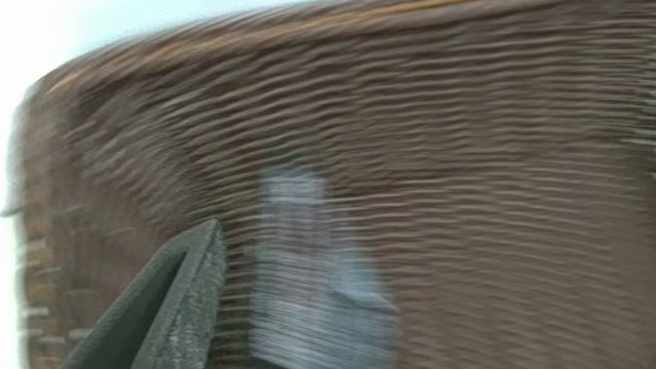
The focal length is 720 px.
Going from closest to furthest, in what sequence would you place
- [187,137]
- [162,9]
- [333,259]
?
[162,9], [187,137], [333,259]

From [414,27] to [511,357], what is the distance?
152mm

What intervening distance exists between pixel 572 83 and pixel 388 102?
0.293ft

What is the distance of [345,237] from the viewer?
1.162 ft

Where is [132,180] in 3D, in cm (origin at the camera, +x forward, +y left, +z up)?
(31.4, 8.0, 0.1)

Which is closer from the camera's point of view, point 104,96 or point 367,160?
point 104,96

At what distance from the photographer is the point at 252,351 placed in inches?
13.05

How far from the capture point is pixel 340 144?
1.104 feet

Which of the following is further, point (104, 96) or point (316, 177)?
point (316, 177)

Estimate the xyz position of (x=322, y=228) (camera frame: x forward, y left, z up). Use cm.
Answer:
(35.6, 0.2, -2.2)

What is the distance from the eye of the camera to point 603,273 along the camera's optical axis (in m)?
0.328

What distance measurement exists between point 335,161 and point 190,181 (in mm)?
66

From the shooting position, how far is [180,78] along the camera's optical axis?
0.954 feet

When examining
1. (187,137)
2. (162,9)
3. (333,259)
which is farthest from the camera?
(333,259)

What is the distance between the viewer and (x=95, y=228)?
29.0 centimetres

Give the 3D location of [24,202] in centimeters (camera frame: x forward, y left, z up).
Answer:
(26.3, 10.3, -0.7)

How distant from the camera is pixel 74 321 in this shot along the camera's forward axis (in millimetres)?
255

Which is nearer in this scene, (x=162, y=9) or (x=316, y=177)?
(x=162, y=9)

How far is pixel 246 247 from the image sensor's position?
0.356m

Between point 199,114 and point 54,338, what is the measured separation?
10.9 centimetres

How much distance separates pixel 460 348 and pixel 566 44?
0.474 feet

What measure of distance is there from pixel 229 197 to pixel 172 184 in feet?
0.107

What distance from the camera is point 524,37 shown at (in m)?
0.303
